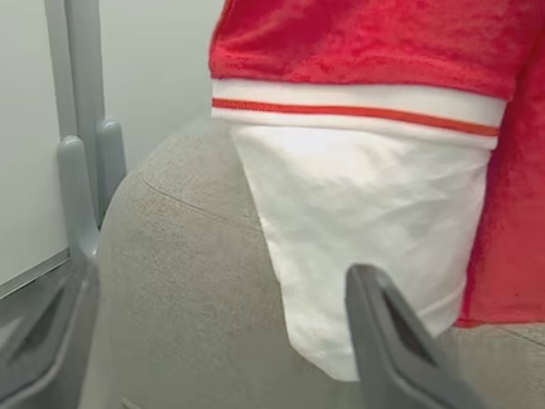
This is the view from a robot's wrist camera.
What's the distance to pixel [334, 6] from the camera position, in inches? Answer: I'd estimate 8.7in.
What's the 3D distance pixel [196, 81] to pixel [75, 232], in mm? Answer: Around 301mm, point to point.
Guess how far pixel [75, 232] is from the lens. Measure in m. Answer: Roughly 0.803m from the viewpoint.
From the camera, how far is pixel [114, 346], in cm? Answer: It's 52.6cm away.
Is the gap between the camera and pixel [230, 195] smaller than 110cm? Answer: Yes.
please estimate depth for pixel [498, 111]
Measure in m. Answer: It's 0.223m away.
